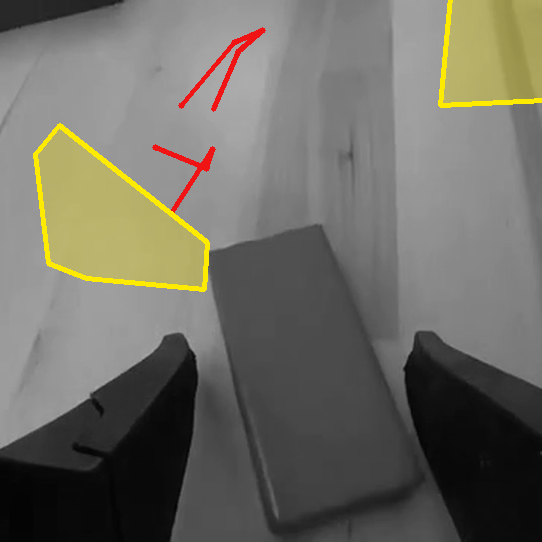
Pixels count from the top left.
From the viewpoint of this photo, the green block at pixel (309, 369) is 3.8 inches away.
